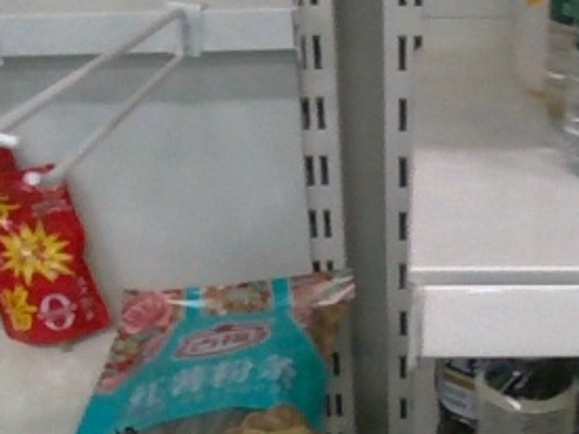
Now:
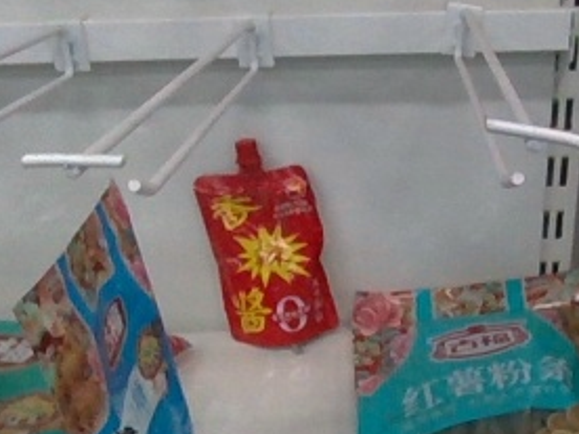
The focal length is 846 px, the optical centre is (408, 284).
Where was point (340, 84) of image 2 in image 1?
[83, 84]
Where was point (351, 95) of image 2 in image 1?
[96, 94]
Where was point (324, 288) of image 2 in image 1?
[90, 286]
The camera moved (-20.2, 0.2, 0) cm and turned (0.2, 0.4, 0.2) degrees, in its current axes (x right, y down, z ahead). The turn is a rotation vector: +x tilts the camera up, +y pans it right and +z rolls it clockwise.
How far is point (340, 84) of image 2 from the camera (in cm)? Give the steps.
Same point in image 1: (83, 84)
Lens distortion: small
Without the rotation = (83, 84) rotated by (-0.2, -0.4, -0.2) degrees = (76, 88)
Shift in x = 76 - 340 = -264 px
Pixels from centre = 76 - 408 = -332 px
Depth = (focal length * move right - pixels from centre * move ahead) / shift = (846 * (-20.2) - (-332) * 0) / (-264) = (-17089.2 - 0) / (-264) = -17089.2 / (-264) = 64.7 cm
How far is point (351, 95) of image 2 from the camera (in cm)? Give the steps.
Same point in image 1: (96, 94)
Lens distortion: small
Without the rotation = (96, 94) rotated by (-0.2, -0.4, -0.2) degrees = (89, 98)
Shift in x = 89 - 351 = -262 px
Pixels from centre = 89 - 408 = -319 px
Depth = (focal length * move right - pixels from centre * move ahead) / shift = (846 * (-20.2) - (-319) * 0) / (-262) = (-17089.2 - 0) / (-262) = -17089.2 / (-262) = 65.2 cm
